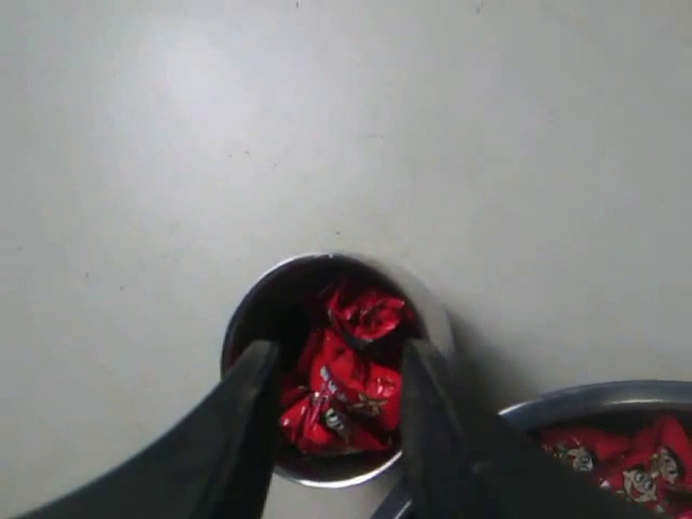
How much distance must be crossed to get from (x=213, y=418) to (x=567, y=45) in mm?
209

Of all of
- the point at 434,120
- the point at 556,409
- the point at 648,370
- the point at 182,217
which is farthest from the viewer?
the point at 182,217

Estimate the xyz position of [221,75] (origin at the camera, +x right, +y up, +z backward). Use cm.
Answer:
(-6.1, 7.9, -26.4)

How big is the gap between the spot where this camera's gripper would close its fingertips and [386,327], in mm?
49

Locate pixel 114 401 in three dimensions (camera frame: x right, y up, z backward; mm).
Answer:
(-109, -79, -255)

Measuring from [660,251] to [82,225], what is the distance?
0.26m

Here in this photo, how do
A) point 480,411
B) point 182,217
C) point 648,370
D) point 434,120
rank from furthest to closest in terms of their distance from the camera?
point 182,217, point 434,120, point 648,370, point 480,411

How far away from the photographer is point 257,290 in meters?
0.16

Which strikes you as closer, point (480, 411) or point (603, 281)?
point (480, 411)

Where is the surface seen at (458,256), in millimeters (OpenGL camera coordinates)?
(48, -9, -223)

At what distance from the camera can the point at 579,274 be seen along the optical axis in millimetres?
211

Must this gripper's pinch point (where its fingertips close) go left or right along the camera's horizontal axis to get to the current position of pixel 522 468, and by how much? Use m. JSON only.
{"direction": "right", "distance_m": 0.024}

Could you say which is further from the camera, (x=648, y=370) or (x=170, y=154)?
(x=170, y=154)

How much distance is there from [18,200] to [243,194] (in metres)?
0.13

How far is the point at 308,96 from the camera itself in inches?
9.84

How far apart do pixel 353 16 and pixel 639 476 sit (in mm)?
218

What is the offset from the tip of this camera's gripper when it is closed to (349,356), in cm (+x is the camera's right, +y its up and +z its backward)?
(0.2, -0.6, -4.8)

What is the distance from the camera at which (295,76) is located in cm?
25.3

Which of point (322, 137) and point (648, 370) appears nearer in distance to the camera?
point (648, 370)

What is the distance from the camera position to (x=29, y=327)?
27.3 centimetres

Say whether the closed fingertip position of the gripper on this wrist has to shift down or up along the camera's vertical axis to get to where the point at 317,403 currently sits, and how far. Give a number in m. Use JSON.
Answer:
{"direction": "down", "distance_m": 0.020}

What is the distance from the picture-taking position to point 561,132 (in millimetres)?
219

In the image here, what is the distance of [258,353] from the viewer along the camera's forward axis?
0.11 metres

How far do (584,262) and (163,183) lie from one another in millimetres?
195

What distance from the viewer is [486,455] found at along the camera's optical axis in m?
0.07

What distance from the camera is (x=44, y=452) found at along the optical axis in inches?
10.25

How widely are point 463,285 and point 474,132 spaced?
66 millimetres
